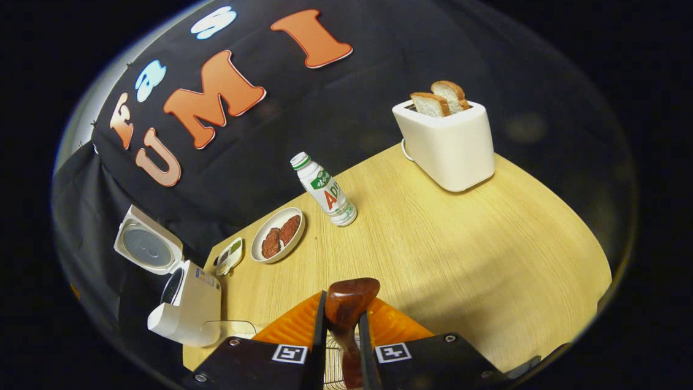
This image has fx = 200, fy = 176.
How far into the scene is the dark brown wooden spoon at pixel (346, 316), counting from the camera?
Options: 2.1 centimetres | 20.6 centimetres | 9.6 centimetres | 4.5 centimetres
9.6 centimetres
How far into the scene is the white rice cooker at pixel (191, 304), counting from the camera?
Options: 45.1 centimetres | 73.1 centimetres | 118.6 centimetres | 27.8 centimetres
27.8 centimetres
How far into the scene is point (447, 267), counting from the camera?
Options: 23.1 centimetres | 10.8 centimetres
23.1 centimetres
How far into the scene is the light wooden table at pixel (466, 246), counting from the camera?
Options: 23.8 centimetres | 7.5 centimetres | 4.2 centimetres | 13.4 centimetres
23.8 centimetres
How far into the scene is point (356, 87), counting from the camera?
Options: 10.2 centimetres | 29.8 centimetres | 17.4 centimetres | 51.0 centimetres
51.0 centimetres
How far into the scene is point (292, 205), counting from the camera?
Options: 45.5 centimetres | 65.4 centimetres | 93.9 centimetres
65.4 centimetres
